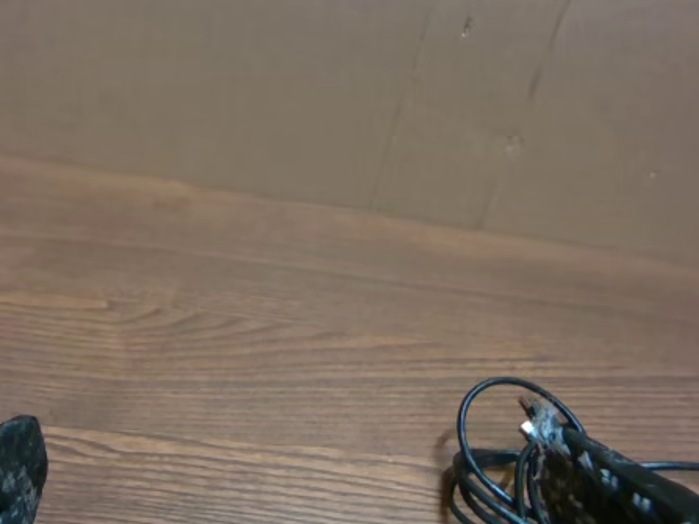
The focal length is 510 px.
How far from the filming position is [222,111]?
1.861ft

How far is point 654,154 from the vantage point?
2.192ft

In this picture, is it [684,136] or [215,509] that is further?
[684,136]

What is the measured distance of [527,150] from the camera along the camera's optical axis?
642 mm

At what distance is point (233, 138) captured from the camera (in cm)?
58.4

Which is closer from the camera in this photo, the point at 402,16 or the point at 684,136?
the point at 402,16

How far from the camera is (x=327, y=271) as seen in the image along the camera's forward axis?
0.49 metres

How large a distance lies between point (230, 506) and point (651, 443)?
308mm

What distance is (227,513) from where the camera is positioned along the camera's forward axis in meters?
0.25

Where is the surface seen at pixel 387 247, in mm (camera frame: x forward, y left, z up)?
(564, -40, 15)

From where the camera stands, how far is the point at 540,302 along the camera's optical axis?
0.54m

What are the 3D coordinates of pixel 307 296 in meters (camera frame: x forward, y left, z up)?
(0.443, 0.038, -0.030)

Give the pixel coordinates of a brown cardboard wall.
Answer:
[269, 80]

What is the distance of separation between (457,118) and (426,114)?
0.04m

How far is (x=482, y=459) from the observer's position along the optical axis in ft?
1.06

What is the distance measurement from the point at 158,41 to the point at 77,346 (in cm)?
35.3

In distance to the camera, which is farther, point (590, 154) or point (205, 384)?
point (590, 154)

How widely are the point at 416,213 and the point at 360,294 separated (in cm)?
23.0
